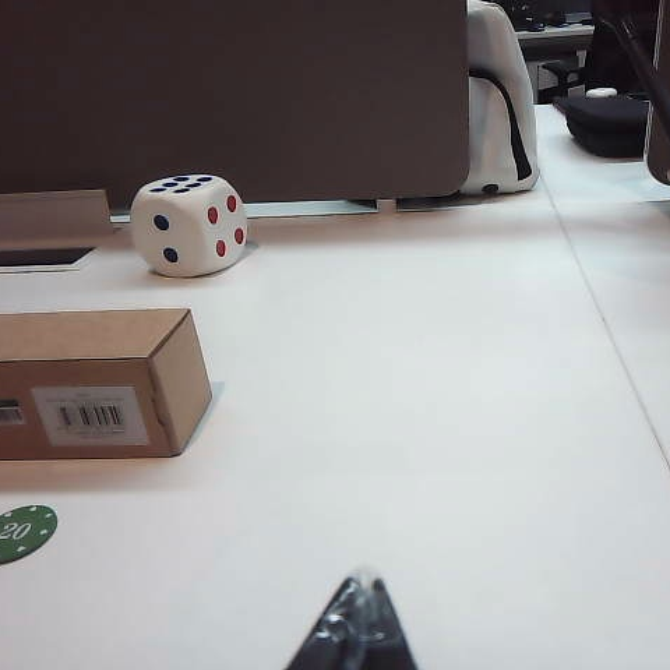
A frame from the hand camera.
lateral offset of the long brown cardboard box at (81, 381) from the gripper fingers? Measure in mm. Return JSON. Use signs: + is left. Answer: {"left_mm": 184}
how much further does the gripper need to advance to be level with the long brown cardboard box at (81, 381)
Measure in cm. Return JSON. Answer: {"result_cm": 22.0}
